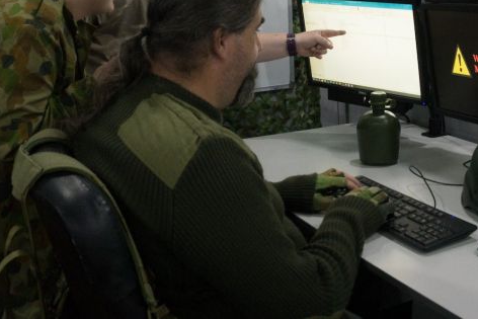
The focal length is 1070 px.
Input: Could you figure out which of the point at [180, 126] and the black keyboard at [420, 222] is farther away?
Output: the black keyboard at [420, 222]
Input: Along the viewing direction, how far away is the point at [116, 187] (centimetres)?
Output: roughly 189.5 centimetres
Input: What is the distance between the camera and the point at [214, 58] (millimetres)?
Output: roughly 2020 millimetres
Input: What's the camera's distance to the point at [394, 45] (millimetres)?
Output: roughly 2860 millimetres
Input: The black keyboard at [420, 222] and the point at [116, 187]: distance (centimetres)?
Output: roughly 68.5 centimetres
